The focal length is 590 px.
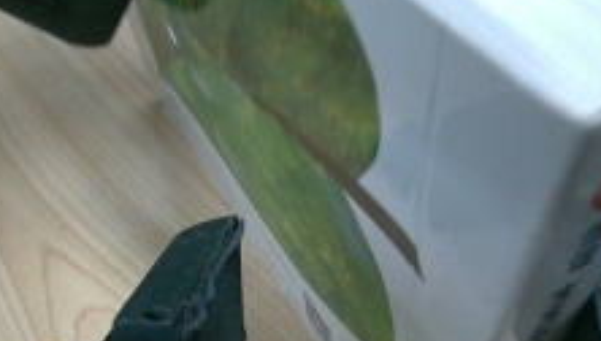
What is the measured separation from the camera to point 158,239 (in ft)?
0.64

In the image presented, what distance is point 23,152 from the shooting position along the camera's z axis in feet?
0.75

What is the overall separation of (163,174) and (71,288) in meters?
0.05

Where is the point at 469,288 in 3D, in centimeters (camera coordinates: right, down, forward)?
(1.8, 1.3, 6.1)

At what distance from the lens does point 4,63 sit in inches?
10.46

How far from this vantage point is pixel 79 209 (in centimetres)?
20.7

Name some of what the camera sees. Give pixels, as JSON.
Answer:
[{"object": "book", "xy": [372, 101]}]

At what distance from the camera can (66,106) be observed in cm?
24.4

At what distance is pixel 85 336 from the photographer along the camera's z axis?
173 millimetres

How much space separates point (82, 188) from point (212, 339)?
14.9cm

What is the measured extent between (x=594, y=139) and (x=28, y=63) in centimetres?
26.7

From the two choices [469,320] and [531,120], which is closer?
[531,120]

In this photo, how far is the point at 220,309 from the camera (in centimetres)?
8.4

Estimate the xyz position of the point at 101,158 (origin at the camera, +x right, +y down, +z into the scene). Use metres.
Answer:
(-0.073, -0.004, 0.223)

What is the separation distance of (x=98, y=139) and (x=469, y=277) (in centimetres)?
19.6

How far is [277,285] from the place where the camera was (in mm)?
178
